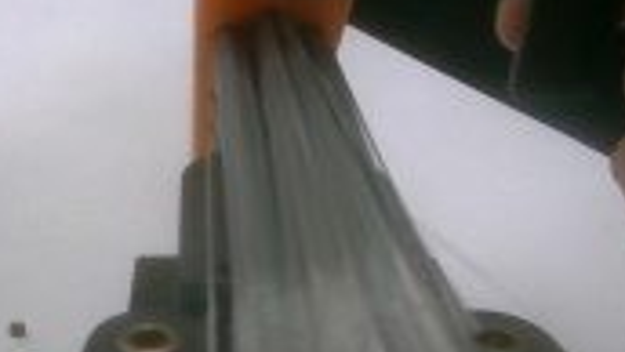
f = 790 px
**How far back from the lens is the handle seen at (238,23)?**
about 10.1cm

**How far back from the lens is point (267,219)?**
about 7.8cm

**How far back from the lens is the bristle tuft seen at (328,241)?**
about 7.5cm

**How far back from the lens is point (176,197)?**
about 32.4cm

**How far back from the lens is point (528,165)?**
about 46.9cm

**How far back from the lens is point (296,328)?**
about 6.9cm

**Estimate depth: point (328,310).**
about 7.0cm

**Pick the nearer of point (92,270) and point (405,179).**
point (92,270)

